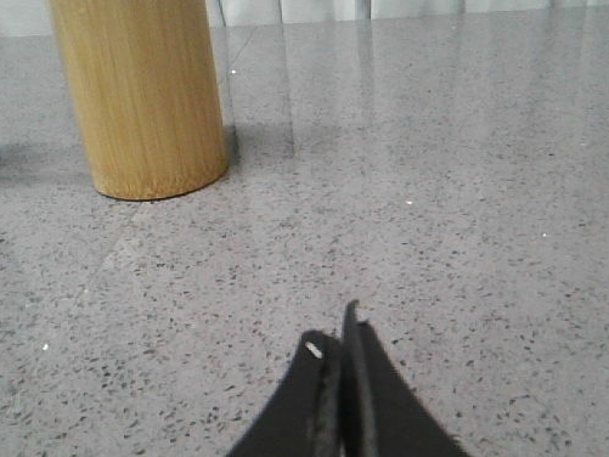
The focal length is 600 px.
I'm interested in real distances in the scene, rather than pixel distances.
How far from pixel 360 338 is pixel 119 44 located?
0.241 meters

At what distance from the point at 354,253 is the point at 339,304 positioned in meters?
0.038

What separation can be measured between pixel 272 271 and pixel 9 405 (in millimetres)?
112

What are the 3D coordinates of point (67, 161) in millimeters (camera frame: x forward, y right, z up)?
(401, -156, 45)

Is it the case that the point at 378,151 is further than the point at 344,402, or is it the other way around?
the point at 378,151

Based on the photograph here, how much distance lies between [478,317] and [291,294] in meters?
0.077

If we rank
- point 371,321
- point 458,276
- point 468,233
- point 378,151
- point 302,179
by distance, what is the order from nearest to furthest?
1. point 371,321
2. point 458,276
3. point 468,233
4. point 302,179
5. point 378,151

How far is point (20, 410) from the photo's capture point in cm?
21.2

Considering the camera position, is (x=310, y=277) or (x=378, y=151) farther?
(x=378, y=151)

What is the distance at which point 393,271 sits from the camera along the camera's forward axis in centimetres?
26.3

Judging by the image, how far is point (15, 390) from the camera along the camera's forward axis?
22.0cm

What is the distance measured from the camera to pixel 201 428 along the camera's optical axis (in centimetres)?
19.8

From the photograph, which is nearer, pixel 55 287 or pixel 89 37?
pixel 55 287

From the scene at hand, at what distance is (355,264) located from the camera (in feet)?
0.886

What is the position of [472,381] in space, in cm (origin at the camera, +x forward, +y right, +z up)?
(20.4, 5.7, -5.2)

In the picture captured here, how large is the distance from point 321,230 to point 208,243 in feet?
0.184

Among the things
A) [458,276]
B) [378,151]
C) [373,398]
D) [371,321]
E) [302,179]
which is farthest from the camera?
[378,151]

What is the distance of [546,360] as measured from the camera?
0.686 feet

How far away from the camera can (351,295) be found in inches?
9.84

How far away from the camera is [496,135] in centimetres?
38.5

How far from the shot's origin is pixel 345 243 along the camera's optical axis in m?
0.286

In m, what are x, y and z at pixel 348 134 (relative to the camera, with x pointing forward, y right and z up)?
(0.407, 0.030, 0.065)

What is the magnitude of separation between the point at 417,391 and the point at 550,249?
0.108 m
